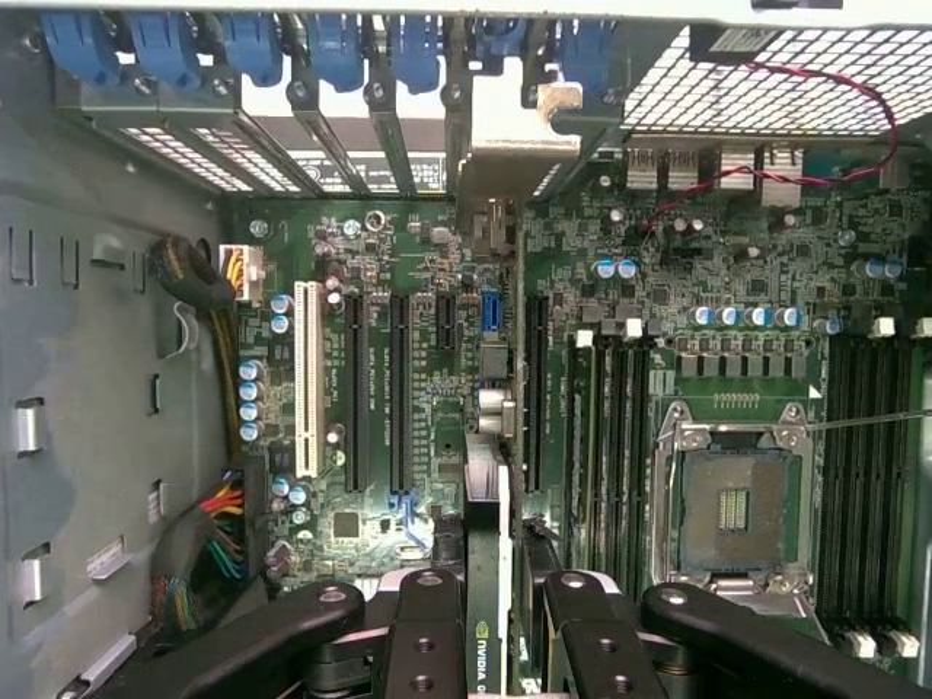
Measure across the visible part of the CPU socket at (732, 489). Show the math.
Physical size ≈ 8.0 cm
Opposite edges: (731, 589), (733, 423)
Size in the image = sqrt((733 - 731)^2 + (589 - 423)^2) = 166 px
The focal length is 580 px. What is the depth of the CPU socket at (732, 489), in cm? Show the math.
Distance from the camera = focal length * physical size / size in the image = 580 * 8.0 / 166 = 28.0 cm
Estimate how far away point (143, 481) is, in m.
0.197
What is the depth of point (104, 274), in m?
0.174
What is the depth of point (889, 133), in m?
0.221
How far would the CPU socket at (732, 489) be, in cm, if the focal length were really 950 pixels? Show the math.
Distance from the camera = focal length * physical size / size in the image = 950 * 8.0 / 166 = 45.8 cm
